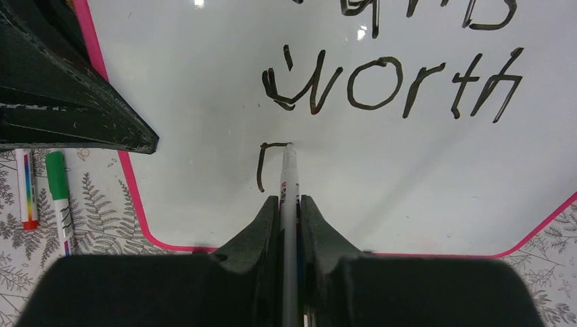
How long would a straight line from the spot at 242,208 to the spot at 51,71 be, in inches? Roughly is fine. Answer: 5 inches.
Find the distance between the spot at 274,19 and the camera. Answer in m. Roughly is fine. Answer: 0.14 meters.
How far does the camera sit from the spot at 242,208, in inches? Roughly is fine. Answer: 9 inches.
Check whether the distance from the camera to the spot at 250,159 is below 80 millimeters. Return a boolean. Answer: False
